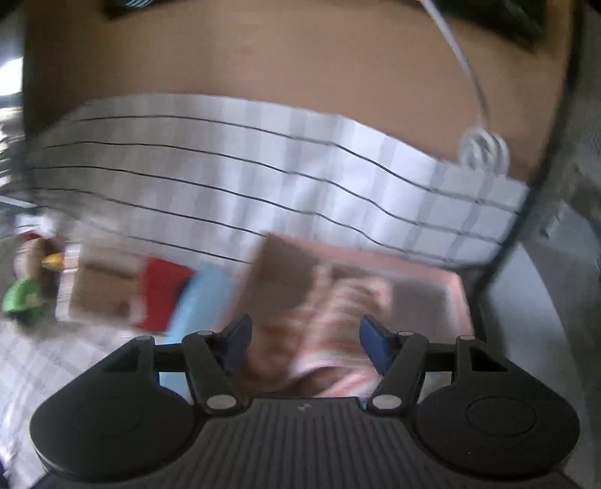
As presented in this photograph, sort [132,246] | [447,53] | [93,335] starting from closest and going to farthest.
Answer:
[447,53], [93,335], [132,246]

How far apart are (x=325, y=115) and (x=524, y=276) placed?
22.6 centimetres

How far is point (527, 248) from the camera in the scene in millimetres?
183

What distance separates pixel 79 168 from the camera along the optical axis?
305 mm

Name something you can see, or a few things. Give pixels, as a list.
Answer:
- fluffy striped sock (330, 315)

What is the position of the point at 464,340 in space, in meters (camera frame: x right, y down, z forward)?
(0.059, 0.031, 0.086)

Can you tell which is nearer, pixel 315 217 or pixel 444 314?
pixel 444 314

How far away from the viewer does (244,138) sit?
25.9 centimetres

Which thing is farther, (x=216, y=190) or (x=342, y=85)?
(x=216, y=190)

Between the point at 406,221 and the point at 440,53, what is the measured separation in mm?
157

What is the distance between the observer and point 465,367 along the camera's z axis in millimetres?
69

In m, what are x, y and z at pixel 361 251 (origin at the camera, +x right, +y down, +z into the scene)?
(0.057, -0.004, 0.263)

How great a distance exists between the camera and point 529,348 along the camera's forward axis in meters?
0.156

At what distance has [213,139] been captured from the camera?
269mm

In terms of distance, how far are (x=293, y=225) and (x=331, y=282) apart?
7.9 cm

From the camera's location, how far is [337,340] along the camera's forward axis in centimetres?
18.8

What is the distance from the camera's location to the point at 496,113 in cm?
18.6

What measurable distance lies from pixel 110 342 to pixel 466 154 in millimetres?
397
